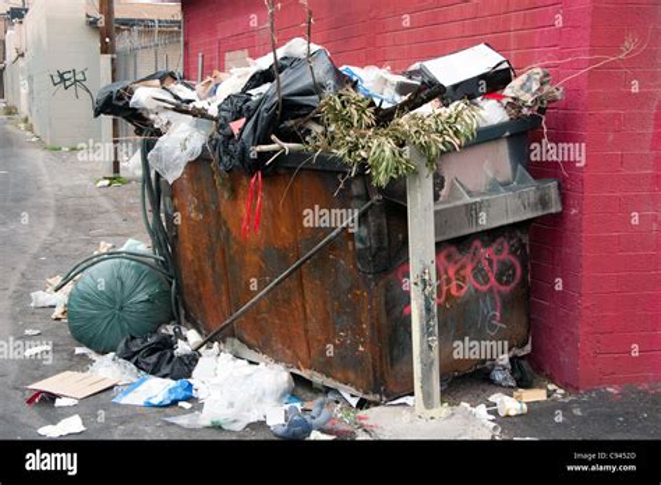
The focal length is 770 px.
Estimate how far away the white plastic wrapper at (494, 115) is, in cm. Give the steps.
Edge pixels: (478, 118), (509, 118)
True size ≈ 18.4 cm
Size in the image = 509 − 478 = 31 px
Depth = focal length × true size / size in the image = 770 × 18.4 / 31 = 457.0 cm
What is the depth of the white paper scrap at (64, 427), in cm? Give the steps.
Edge pixels: (38, 434), (81, 418)
True size ≈ 27.0 cm
Size in the image = √((81 − 38)² + (434 − 418)²) = 46 px
Depth = focal length × true size / size in the image = 770 × 27.0 / 46 = 452.0 cm
